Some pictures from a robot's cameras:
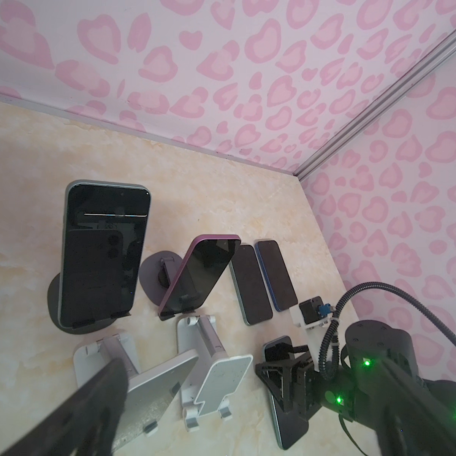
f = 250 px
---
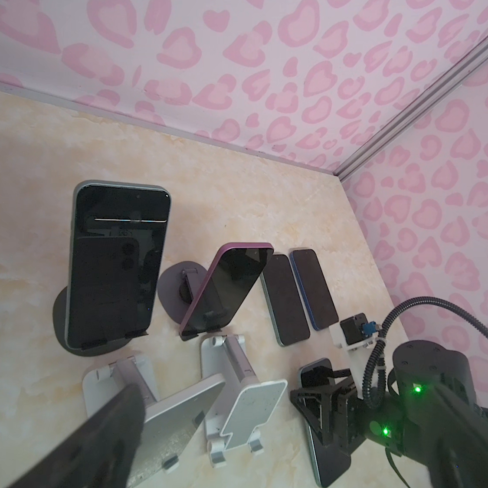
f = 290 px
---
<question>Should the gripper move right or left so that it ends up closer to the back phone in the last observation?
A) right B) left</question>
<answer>B</answer>
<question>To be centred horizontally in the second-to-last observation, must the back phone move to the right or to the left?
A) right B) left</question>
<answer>A</answer>
